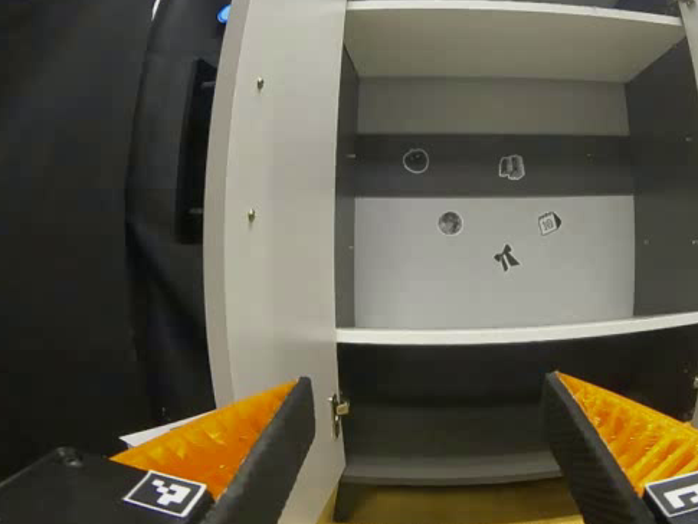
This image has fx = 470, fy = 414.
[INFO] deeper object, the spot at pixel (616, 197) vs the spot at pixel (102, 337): The spot at pixel (102, 337).
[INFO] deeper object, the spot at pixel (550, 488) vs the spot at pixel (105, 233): The spot at pixel (105, 233).
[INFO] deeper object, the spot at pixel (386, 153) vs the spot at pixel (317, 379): The spot at pixel (386, 153).
